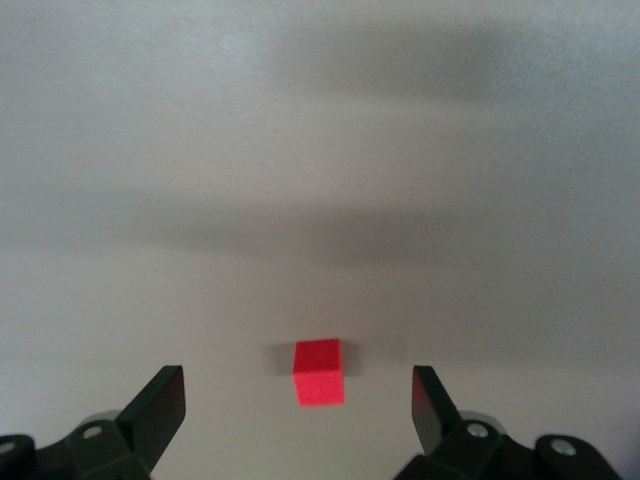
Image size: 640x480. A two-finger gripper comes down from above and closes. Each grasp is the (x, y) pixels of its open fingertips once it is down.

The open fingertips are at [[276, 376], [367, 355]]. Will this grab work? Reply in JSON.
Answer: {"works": true}

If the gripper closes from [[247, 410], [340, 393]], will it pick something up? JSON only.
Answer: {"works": false, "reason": "slips"}

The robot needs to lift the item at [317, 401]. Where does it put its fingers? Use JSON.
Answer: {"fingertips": [[284, 368], [359, 363]]}

